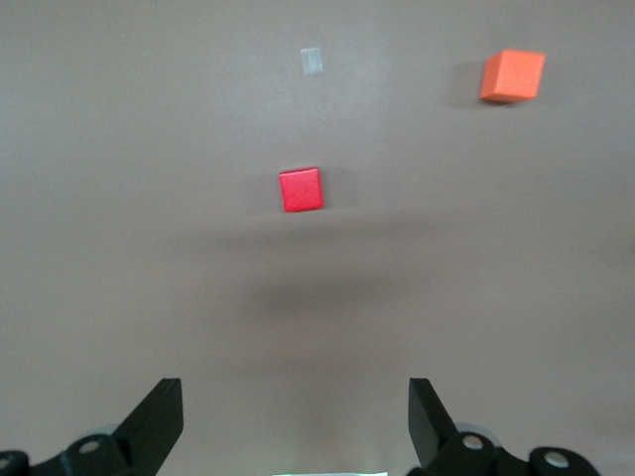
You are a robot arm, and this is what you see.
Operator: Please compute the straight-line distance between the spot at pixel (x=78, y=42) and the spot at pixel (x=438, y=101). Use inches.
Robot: 18.0 inches
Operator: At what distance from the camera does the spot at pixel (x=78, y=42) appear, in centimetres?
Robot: Somewhere near 47.3 centimetres.
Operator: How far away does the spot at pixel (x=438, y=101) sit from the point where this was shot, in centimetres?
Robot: About 49.4 centimetres from the camera.
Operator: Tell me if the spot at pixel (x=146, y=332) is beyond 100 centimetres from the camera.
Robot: No
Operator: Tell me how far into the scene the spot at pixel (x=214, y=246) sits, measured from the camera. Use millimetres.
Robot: The depth is 543 millimetres.
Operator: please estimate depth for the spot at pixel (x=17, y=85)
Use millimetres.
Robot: The spot at pixel (x=17, y=85) sits about 486 millimetres away.
